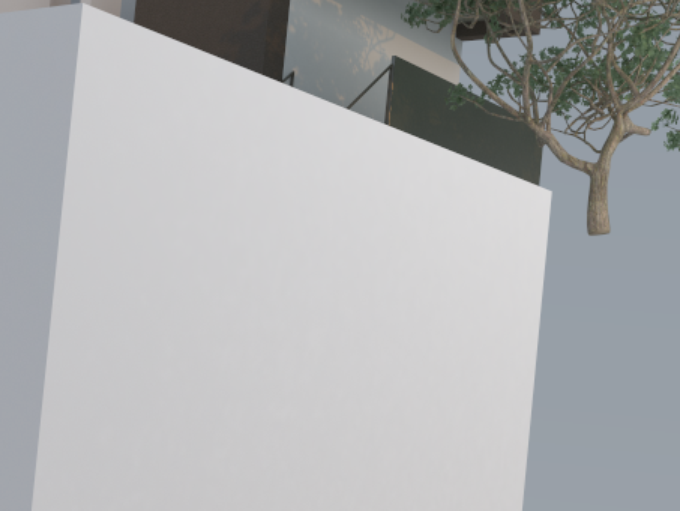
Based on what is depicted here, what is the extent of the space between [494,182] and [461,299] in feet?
2.54

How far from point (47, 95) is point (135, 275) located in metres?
0.80

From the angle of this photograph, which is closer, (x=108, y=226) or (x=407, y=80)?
(x=108, y=226)

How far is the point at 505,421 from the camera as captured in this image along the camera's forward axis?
8.18m

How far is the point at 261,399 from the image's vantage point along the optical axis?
6.16 meters

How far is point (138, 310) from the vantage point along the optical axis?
546 cm

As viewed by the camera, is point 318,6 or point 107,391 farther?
point 318,6

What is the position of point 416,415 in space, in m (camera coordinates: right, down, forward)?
(0.42, 0.89, 7.31)

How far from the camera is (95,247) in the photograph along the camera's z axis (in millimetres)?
5255

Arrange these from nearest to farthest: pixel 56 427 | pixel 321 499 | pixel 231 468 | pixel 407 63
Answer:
1. pixel 56 427
2. pixel 231 468
3. pixel 321 499
4. pixel 407 63

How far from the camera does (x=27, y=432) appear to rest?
5.06m

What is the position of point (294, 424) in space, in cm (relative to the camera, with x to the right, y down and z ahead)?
(-22, 82, 638)

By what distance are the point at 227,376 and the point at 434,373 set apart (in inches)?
72.5

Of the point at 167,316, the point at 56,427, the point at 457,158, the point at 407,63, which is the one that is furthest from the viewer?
the point at 407,63

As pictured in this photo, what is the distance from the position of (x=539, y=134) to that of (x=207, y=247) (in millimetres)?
5374

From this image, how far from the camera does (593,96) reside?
462 inches

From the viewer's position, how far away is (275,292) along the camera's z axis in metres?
6.23

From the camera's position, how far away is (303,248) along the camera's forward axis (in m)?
6.41

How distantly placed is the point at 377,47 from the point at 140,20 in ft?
8.25

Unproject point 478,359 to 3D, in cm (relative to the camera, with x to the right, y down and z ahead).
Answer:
(82, 62, 787)

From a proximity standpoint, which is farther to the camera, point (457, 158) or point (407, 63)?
point (407, 63)

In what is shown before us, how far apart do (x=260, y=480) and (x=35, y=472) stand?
56.0 inches

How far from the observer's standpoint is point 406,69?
12.6 meters
